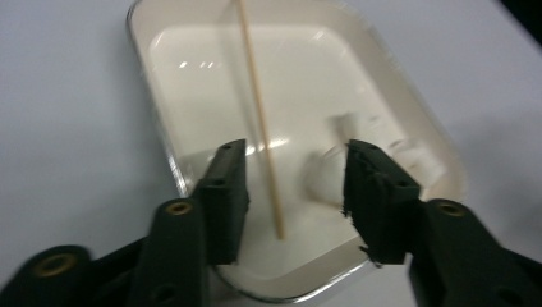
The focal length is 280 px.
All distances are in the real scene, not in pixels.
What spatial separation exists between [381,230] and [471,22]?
0.35 meters

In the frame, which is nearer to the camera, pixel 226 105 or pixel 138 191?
pixel 138 191

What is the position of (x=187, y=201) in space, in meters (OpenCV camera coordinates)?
(-0.020, 0.012, 0.068)

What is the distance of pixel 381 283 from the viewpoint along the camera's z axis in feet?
0.42

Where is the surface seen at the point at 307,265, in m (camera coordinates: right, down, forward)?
(0.015, 0.046, 0.115)

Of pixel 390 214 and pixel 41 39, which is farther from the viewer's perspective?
pixel 41 39

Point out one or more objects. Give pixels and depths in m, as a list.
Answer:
- thin wooden skewer (261,115): 0.142 m

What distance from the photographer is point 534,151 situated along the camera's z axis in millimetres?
230

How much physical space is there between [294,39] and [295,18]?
14 mm

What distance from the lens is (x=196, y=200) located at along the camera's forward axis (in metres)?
0.07

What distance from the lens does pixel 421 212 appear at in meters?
0.07

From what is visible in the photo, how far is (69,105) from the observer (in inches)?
4.46

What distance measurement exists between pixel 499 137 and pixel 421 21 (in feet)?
0.42

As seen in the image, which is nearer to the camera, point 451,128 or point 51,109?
point 51,109

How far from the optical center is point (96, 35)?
0.434 ft

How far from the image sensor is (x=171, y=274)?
4.8 cm

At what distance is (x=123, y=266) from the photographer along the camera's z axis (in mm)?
61

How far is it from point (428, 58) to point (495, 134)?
3.22 inches
